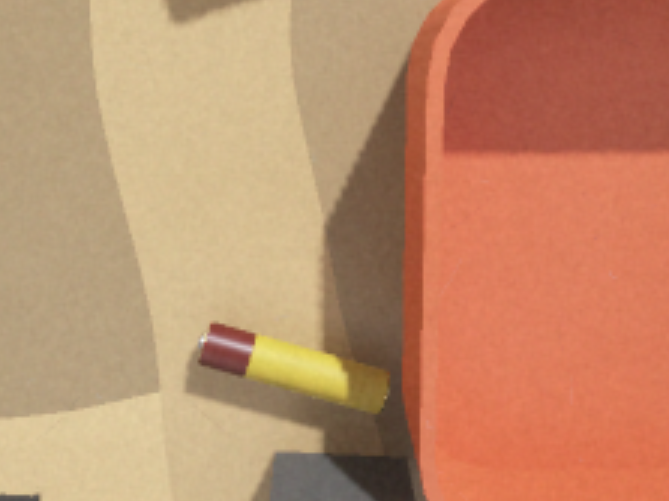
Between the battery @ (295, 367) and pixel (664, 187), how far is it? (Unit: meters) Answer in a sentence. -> The vector from pixel (664, 187) to the battery @ (295, 367) has a length of 0.094 m.
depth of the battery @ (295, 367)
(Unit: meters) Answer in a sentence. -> The scene depth at the battery @ (295, 367) is 0.184 m.
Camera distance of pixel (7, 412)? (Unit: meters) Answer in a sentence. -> The distance from the camera to pixel (7, 412) is 0.196 m.
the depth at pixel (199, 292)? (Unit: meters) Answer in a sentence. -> The scene depth at pixel (199, 292) is 0.190 m.
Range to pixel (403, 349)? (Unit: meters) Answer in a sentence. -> The distance from the camera to pixel (403, 349) is 0.193 m.
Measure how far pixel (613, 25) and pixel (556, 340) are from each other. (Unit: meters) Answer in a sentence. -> The segment joining pixel (613, 25) and pixel (556, 340) has a length of 0.073 m.
